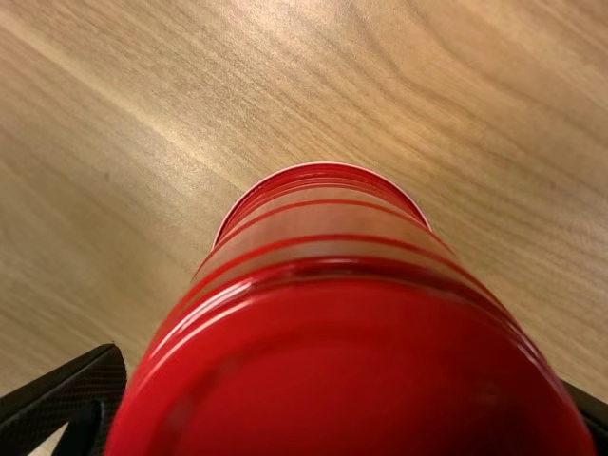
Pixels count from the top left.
Input: Given 10 in, is the spot at pixel <398, 151> nearer the camera than that?
Output: yes
Input: What's farther from the viewpoint: the spot at pixel <111, 238> or the spot at pixel <69, 437>?
Output: the spot at pixel <111, 238>
Input: dist the spot at pixel <69, 437> to the spot at pixel <589, 27>?
Output: ~8.3 in
Input: How far from the camera would you say the spot at pixel <589, 27> is?
Output: ~5.5 in
